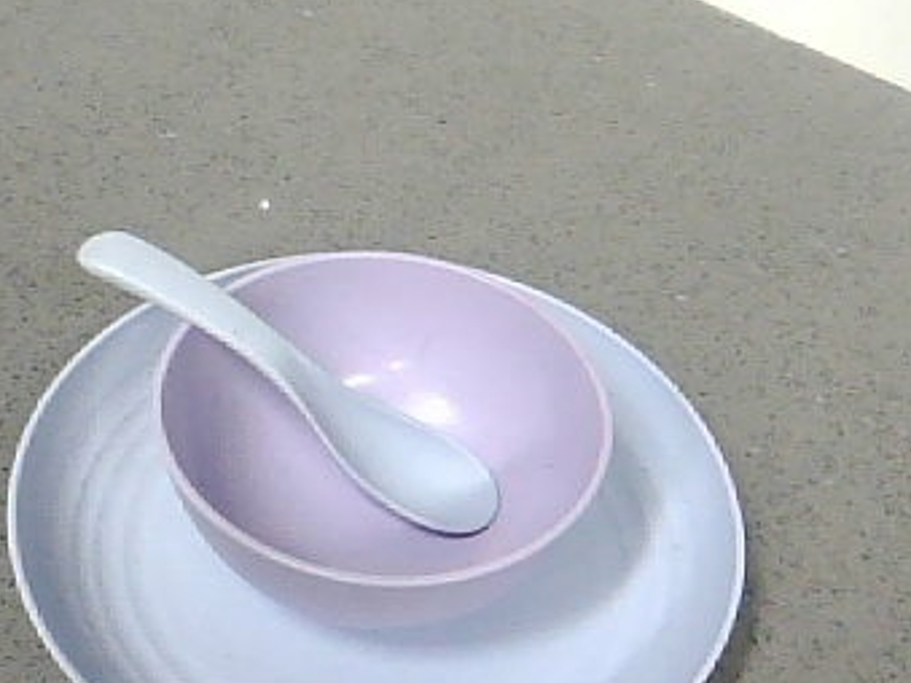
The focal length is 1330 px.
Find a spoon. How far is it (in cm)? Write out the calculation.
Location: (420, 471)
Edge pixels: (80, 247), (490, 520)
Apparent span = sqrt((490 - 80)^2 + (520 - 247)^2) = 493 px
Actual span ≈ 14.9 cm
Depth = focal length * actual span / apparent span = 1330 * 14.9 / 493 = 40.2 cm
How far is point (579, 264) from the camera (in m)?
0.54
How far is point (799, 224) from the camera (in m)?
0.58
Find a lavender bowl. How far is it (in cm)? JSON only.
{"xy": [420, 332], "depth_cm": 44.2}
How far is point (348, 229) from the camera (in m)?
0.54
